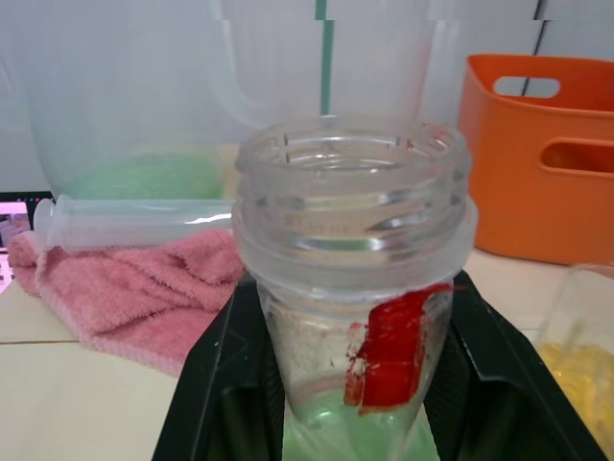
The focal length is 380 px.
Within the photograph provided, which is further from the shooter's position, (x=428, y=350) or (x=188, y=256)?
(x=188, y=256)

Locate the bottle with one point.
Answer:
(352,249)

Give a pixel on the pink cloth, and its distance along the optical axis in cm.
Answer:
(125,287), 29.8 cm

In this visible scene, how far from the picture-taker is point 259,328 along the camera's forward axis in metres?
0.063

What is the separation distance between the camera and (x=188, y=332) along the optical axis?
28.3 cm

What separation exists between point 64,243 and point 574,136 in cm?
41.5

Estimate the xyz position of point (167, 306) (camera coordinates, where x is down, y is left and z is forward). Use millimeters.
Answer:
(61, 107, 293)

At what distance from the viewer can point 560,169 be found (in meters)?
0.304

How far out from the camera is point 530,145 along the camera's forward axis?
1.002 feet

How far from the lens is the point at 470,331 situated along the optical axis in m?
0.061

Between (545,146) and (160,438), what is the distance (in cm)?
34.2

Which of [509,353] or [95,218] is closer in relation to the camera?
[509,353]

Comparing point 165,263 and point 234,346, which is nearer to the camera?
point 234,346

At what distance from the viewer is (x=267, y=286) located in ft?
0.205

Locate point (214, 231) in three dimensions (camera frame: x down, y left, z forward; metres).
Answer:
(0.003, 0.076, 0.320)

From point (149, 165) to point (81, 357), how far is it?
6.29 inches

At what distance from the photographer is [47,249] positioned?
30.8 cm

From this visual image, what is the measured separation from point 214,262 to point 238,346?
0.250 metres

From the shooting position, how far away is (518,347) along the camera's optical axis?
0.060m
